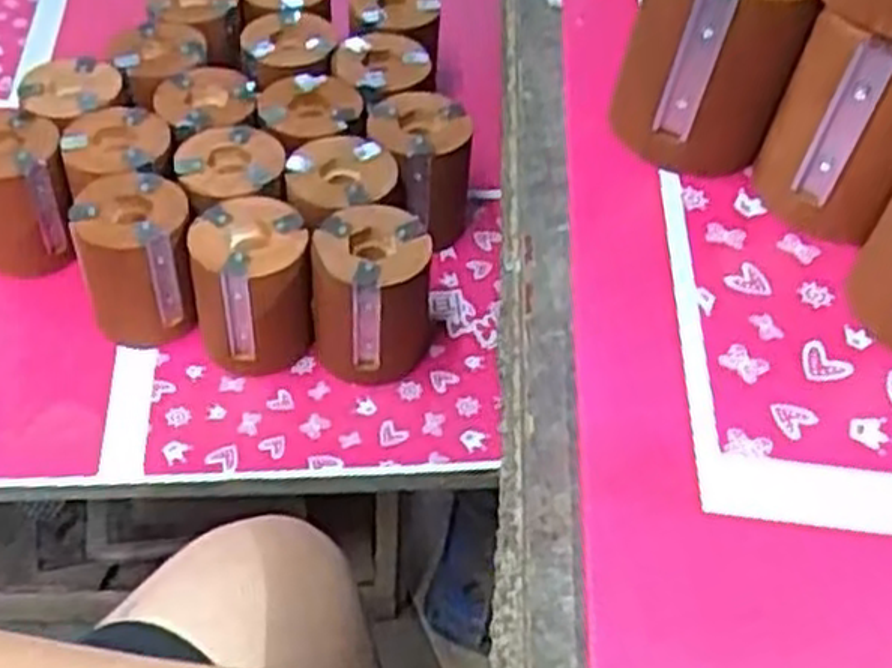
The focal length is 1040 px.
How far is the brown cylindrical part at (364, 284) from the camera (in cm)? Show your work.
Edges: (371, 205), (371, 386)
Actual size ~ 12.5 cm
Apparent size = 386 - 205 = 181 px
Distance from the camera = focal length * actual size / apparent size = 1040 * 12.5 / 181 = 71.8 cm
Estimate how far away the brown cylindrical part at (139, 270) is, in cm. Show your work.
Edges: (131, 172), (131, 348)
Actual size ~ 12.6 cm
Apparent size = 348 - 172 = 176 px
Distance from the camera = focal length * actual size / apparent size = 1040 * 12.6 / 176 = 74.5 cm
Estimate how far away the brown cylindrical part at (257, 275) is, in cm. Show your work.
Edges: (249, 197), (249, 376)
Actual size ~ 12.6 cm
Apparent size = 376 - 197 = 179 px
Distance from the camera = focal length * actual size / apparent size = 1040 * 12.6 / 179 = 73.2 cm
